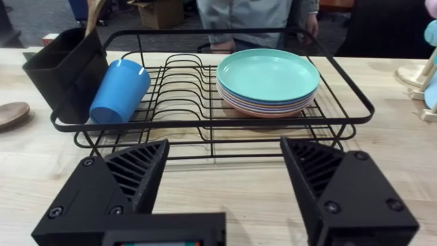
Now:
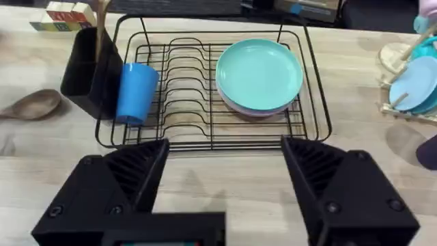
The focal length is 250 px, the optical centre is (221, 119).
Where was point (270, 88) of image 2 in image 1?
[282, 89]
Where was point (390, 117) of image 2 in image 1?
[435, 125]
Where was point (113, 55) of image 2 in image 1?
[99, 55]
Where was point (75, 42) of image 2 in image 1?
[60, 36]
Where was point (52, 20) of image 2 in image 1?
hidden
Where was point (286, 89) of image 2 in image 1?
[302, 88]
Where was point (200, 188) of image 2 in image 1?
[194, 209]
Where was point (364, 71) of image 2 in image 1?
[385, 86]
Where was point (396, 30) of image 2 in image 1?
hidden
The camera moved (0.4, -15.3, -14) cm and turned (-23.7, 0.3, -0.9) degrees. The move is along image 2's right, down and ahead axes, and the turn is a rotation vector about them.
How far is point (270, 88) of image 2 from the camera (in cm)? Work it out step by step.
Same point in image 1: (282, 89)
Lens distortion: small
Without the rotation = (282, 89) rotated by (23.7, -0.3, 0.9) degrees = (291, -27)
Parallax in y = -27 - 88 = -115 px
Pixels from centre = -27 - 119 = -146 px
Depth = (focal length * move down - pixels from centre * move ahead) / parallax = (250 * (-15.3) - (-146) * (-14)) / (-115) = (-3825 - 2044) / (-115) = -5869 / (-115) = 51.0 cm
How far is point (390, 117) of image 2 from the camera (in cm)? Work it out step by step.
Same point in image 1: (435, 125)
Lens distortion: small
Without the rotation = (435, 125) rotated by (23.7, -0.3, 0.9) degrees = (450, 20)
Parallax in y = 20 - 117 = -97 px
Pixels from centre = 20 - 119 = -99 px
Depth = (focal length * move down - pixels from centre * move ahead) / parallax = (250 * (-15.3) - (-99) * (-14)) / (-97) = (-3825 - 1386) / (-97) = -5211 / (-97) = 53.7 cm
